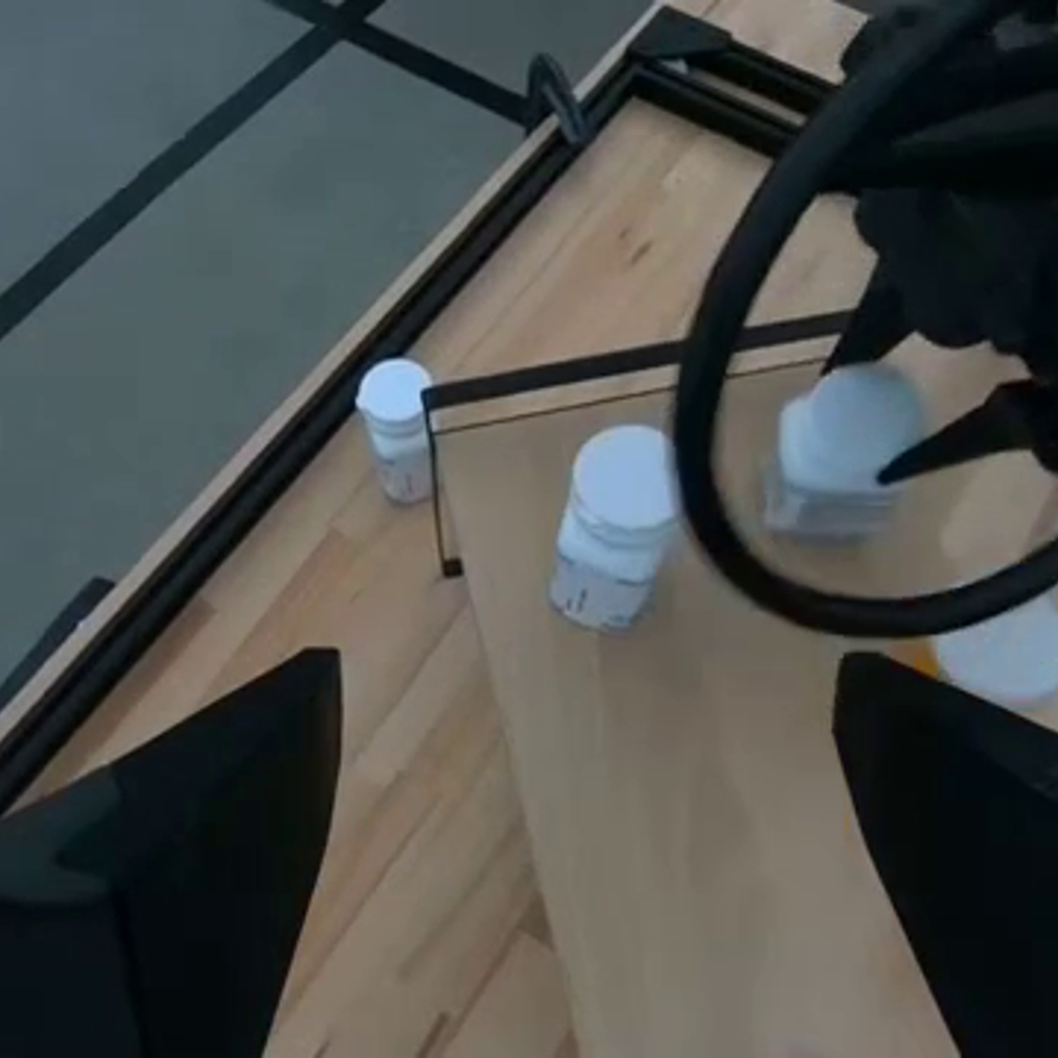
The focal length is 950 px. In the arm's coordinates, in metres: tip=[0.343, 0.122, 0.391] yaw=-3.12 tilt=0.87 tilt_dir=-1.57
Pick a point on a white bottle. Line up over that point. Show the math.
White bottle: at (621, 509)
Where the gripper would land: (528, 993)
Offset right in the picture: about 0.026 m
Offset up in the picture: about 0.123 m
Picture right, in the arm's axes = (cos(yaw), sin(yaw)) = (cos(-3.12), sin(-3.12)) = (-1.000, -0.022)
Picture up, in the arm's axes = (-sin(yaw), cos(yaw)) = (0.022, -1.000)
Move = offset right * picture right + offset up * picture up = 0.026 * (-1.000, -0.022) + 0.123 * (0.022, -1.000) = (-0.023, -0.124) m
Target = tip + move = (0.343, 0.122) + (-0.023, -0.124) = (0.320, -0.002) m
Distance to move = sqrt((-0.023)^2 + (-0.124)^2) = 0.126 m
Lined up to begin with (within 0.02 m)? 0.126 >= 0.02, so no
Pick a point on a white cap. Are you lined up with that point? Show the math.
White cap: at (1006, 659)
Where the gripper would land: (528, 993)
Offset right in the picture: about 0.149 m
Offset up in the picture: about 0.079 m
Picture right, in the arm's axes = (cos(yaw), sin(yaw)) = (cos(-3.12), sin(-3.12)) = (-1.000, -0.022)
Picture up, in the arm's axes = (-sin(yaw), cos(yaw)) = (0.022, -1.000)
Move = offset right * picture right + offset up * picture up = 0.149 * (-1.000, -0.022) + 0.079 * (0.022, -1.000) = (-0.147, -0.082) m
Target = tip + move = (0.343, 0.122) + (-0.147, -0.082) = (0.196, 0.040) m
Distance to move = sqrt((-0.147)^2 + (-0.082)^2) = 0.168 m
Lined up (within 0.02 m)? 0.168 >= 0.02, so no
